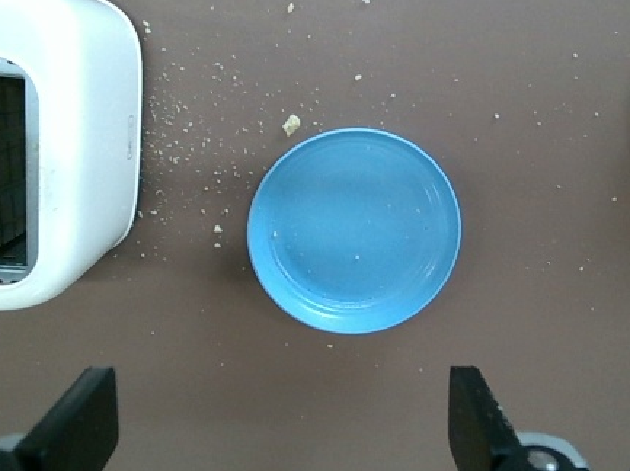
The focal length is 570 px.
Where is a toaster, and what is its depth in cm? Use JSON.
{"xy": [40, 57], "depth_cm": 34.9}
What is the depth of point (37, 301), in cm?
38.1
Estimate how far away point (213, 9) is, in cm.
50.2
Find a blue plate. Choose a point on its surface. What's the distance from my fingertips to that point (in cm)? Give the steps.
Where the fingertips would meet: at (285, 379), depth ≈ 16.4 cm
Blue plate: at (355, 217), depth ≈ 53.8 cm
Forward = object depth - fingertip depth = 53.8 - 16.4 = 37.4 cm
Right of the fingertips ≈ 4.4 cm
Down from the fingertips ≈ -1.4 cm
Total distance = √(forward² + right² + down²) = √(37.4² + 4.4² + (-1.4)²) = 37.7 cm
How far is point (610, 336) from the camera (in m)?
0.579
